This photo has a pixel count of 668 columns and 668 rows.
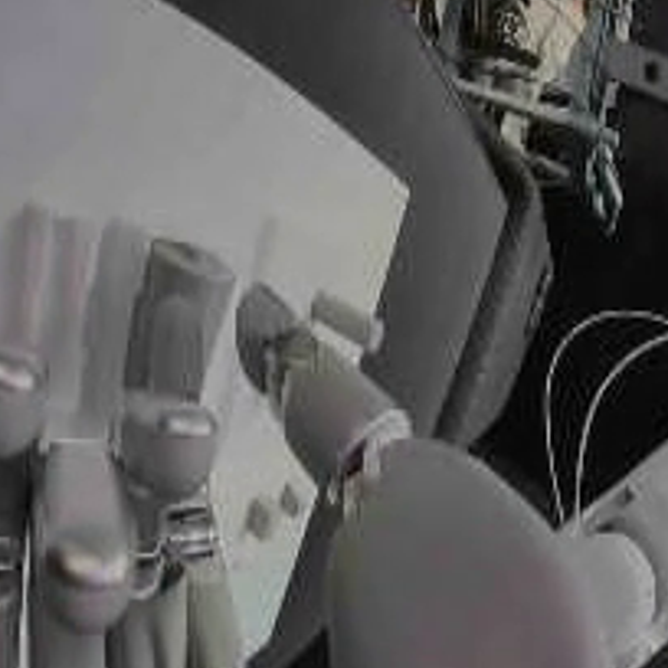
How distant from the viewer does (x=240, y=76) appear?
167 millimetres

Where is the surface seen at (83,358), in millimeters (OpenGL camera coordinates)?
(-89, -5, -141)

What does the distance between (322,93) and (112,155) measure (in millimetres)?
124

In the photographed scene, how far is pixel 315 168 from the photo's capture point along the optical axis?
0.748ft

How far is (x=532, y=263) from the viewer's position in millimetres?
1264

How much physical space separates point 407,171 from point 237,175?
184 millimetres

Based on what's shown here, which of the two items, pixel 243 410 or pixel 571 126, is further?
pixel 571 126

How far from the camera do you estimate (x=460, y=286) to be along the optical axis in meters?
0.569

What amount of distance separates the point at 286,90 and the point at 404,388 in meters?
0.349

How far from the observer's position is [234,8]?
15.9 cm

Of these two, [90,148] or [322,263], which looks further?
[322,263]

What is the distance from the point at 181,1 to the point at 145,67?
0.027 metres

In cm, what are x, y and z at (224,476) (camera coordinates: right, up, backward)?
(-6.1, -6.4, -23.6)

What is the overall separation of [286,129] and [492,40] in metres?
1.115

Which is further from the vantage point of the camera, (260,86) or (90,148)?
(260,86)

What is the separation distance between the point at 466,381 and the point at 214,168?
0.925 metres

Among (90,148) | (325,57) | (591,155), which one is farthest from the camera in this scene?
(591,155)

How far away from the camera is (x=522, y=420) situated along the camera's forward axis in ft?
10.927

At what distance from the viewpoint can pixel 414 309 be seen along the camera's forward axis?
1.454ft

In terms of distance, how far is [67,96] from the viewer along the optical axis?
112mm

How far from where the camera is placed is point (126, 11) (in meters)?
0.119

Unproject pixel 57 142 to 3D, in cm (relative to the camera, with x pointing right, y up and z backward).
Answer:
(-8.0, 5.0, -11.3)

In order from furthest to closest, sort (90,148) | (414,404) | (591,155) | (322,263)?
(591,155)
(414,404)
(322,263)
(90,148)
